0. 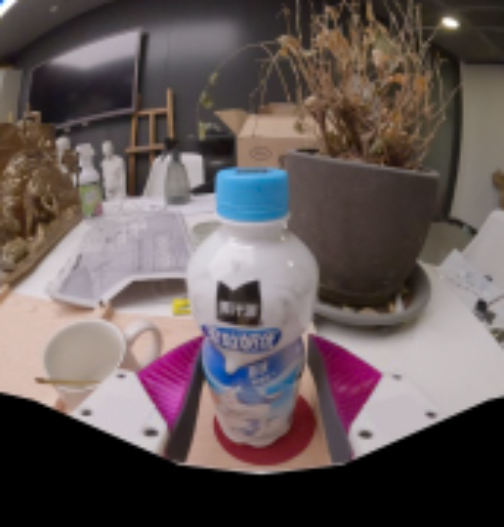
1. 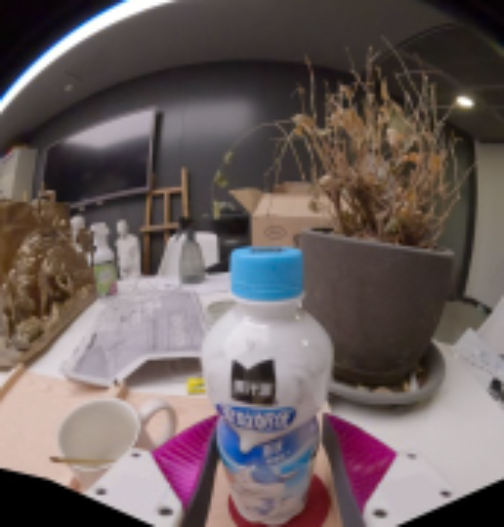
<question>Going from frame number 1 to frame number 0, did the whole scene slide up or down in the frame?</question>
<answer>up</answer>
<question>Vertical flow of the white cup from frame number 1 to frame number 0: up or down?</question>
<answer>up</answer>
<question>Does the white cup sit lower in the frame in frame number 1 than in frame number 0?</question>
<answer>yes</answer>
